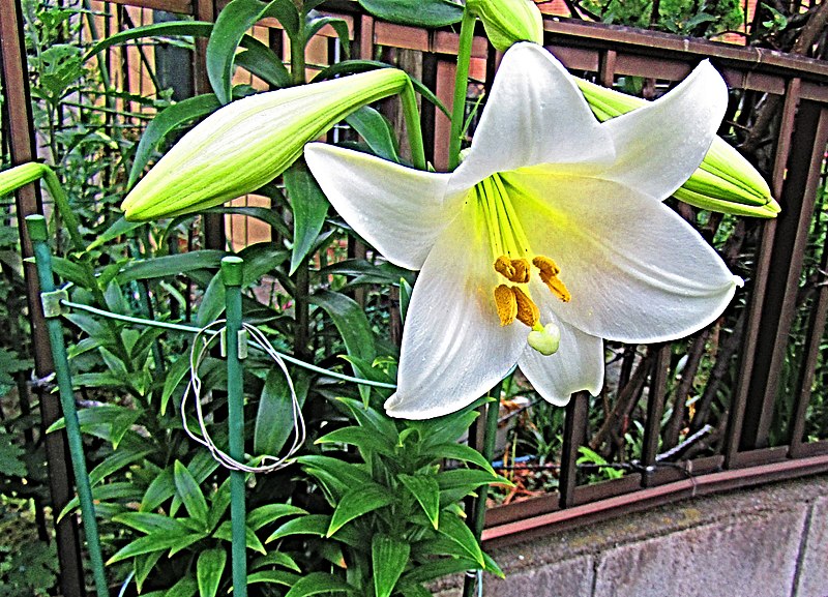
**Question:** Is the thin wire near (x=259, y=347) farther from the camera than the green flower bud near (x=252, y=143), or is it the other way around? Use a full sentence.
**Answer:** When the thin wire near (x=259, y=347) and the green flower bud near (x=252, y=143) are compared by camera distance, the farther is the thin wire.

**Question:** depth from camera for the white petal near (x=624, y=260)
Answer in inches. A rough figure will do. Use a full sentence.
**Answer:** The white petal near (x=624, y=260) has a depth from the camera of 16 inches.

**Question:** How far into the scene is the flower center near (x=515, y=261), counting from the camera (inches)? A rough figure will do. Use a full sentence.
**Answer:** The range from the camera to the flower center near (x=515, y=261) is 17 inches.

